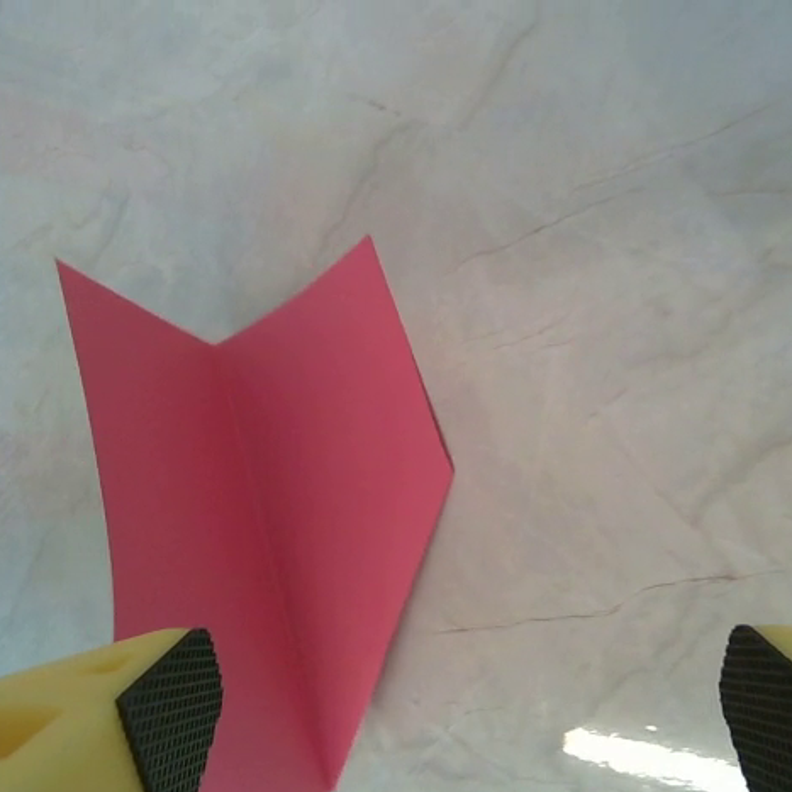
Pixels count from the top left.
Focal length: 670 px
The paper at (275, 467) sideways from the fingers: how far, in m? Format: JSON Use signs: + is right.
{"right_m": -0.079}
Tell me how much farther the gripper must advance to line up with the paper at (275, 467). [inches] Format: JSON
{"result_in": 6.8}
